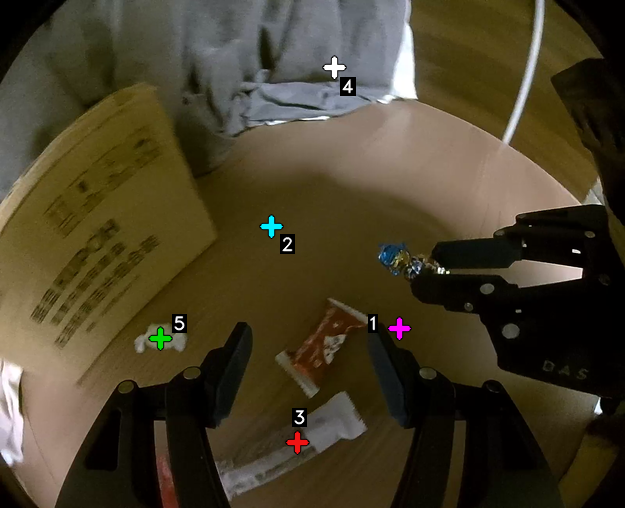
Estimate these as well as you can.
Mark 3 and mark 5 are 12.6 cm apart.
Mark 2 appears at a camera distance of 22.2 cm.
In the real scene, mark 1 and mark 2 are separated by 14.3 cm, point to point.
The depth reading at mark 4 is 29.7 cm.
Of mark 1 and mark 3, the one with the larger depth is mark 1.
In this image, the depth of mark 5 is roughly 15.6 cm.
